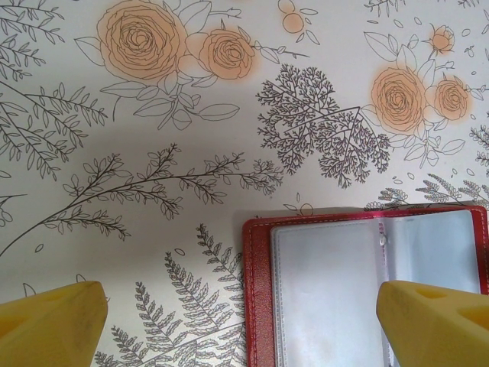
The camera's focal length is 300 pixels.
Operator: What side-to-side motion aligns the claw with the red card holder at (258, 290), in centimetres?
Robot: right 0.4
Operator: Give the depth of the red card holder relative to the camera. In centimetres, please.
Robot: 14.3
